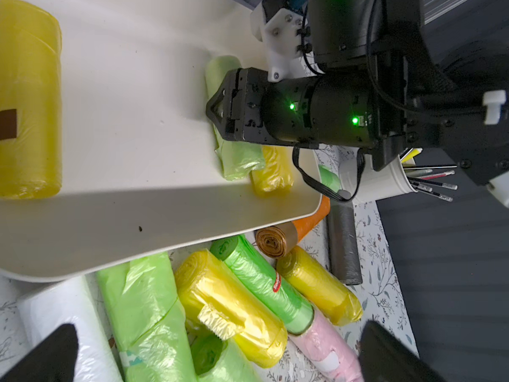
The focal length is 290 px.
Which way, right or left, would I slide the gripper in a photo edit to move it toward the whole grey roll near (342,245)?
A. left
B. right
B
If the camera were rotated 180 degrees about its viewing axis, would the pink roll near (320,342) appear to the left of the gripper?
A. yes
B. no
A
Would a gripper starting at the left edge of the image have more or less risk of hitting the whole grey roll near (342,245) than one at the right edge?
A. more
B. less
B
